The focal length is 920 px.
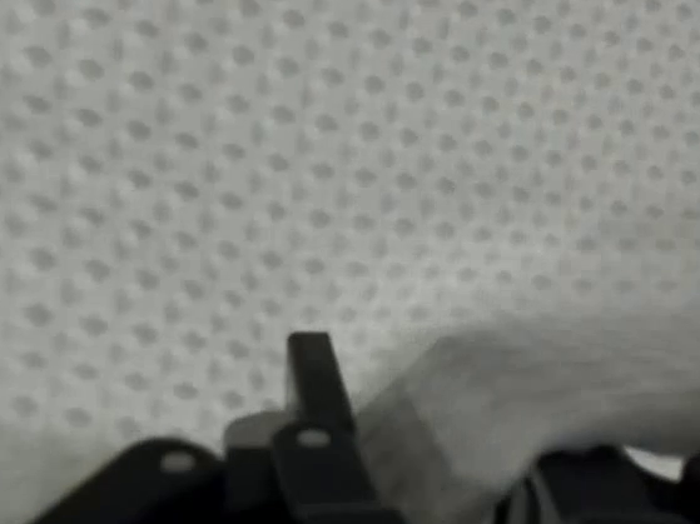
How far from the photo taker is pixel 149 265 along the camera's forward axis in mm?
200

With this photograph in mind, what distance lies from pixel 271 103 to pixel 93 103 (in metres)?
0.04

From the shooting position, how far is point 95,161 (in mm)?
197

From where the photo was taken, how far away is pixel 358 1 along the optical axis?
0.728 feet

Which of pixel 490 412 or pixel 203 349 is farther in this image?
pixel 203 349

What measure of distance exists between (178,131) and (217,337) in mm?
47

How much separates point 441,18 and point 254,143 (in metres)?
0.06

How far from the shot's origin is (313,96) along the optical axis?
219 millimetres

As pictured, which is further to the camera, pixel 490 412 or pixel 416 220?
pixel 416 220

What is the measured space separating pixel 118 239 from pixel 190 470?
0.10 m

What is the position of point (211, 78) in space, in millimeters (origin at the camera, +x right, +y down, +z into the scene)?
(-32, -42, 208)

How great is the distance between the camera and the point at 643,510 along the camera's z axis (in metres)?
0.11

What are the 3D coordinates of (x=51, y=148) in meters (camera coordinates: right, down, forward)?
(-0.064, -0.025, 0.193)

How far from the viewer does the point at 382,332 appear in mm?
220

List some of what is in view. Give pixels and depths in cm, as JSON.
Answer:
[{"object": "dotted curtain fabric", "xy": [172, 101], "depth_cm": 20.5}]

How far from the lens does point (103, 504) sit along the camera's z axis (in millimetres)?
105

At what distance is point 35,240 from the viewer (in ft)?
0.62
